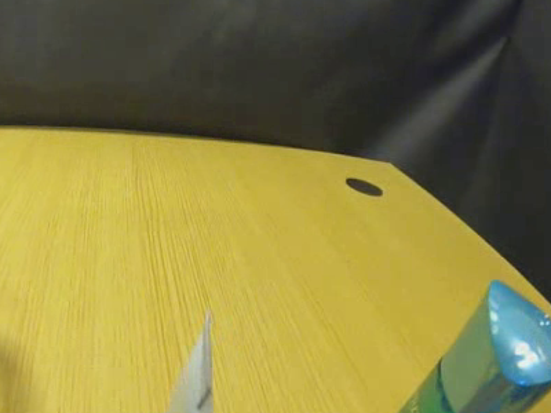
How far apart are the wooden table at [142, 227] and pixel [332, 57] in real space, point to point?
43.7 centimetres

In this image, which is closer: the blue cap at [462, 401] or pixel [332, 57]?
The blue cap at [462, 401]

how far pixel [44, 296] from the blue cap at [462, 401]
25.2 centimetres

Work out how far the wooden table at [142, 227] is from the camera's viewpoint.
36.4 centimetres

